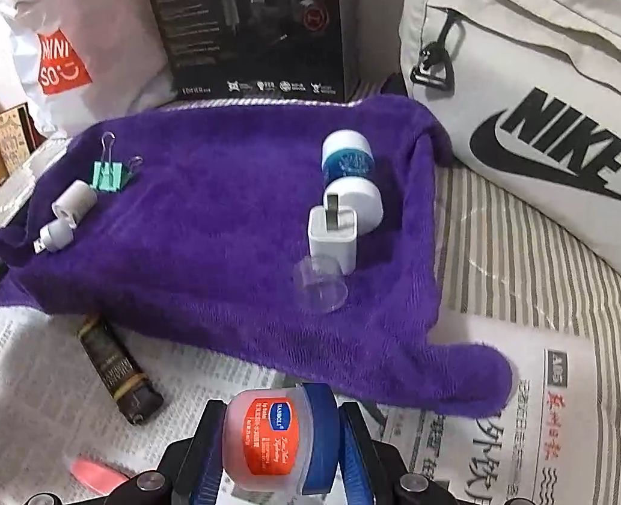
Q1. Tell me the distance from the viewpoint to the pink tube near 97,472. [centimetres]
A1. approx. 13 centimetres

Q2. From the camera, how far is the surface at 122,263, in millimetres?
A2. approx. 237 millimetres

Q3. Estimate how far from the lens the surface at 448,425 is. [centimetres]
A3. approx. 15 centimetres

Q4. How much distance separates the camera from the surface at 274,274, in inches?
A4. approx. 9 inches

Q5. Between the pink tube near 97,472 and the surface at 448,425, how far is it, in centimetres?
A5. approx. 17 centimetres

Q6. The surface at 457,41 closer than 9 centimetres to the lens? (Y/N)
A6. N

